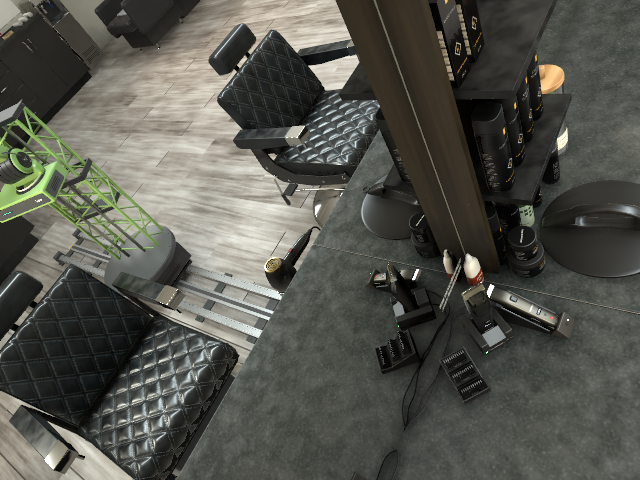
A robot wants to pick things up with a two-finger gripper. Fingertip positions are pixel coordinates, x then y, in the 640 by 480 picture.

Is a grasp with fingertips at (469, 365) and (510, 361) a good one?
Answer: No

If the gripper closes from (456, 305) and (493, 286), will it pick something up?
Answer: Yes

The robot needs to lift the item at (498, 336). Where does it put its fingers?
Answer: [[459, 304], [488, 286]]

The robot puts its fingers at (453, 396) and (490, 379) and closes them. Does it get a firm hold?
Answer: Yes

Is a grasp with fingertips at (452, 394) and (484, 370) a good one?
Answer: Yes

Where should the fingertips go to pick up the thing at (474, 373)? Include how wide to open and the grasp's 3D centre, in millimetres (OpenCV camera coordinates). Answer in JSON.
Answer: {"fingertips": [[446, 379], [476, 360]], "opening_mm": 76, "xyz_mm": [302, 277, 1037]}

